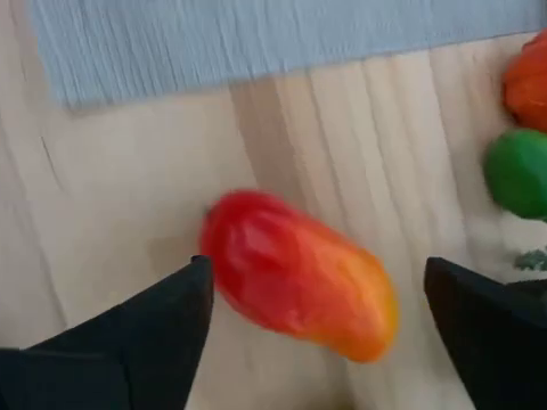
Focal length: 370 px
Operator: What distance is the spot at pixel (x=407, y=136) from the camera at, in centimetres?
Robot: 24.5 cm from the camera.
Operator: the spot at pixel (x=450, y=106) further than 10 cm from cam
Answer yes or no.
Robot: yes
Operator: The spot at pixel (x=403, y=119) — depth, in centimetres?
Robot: I'd say 24.4 cm.
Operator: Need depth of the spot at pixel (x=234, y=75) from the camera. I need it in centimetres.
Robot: About 21.0 cm.
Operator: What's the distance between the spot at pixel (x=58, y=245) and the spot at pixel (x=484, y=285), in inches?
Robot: Straight line: 7.2 in.
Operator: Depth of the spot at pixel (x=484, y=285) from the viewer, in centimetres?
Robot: Approximately 8.2 cm.
